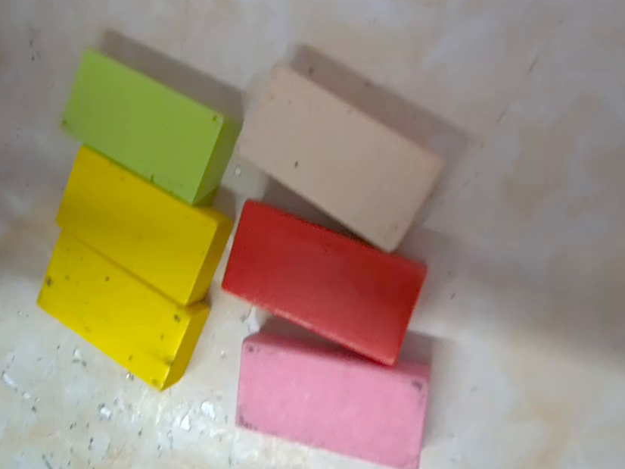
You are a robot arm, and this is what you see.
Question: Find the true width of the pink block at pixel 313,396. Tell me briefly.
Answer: Width-wise, the pink block at pixel 313,396 comes in at 31 mm.

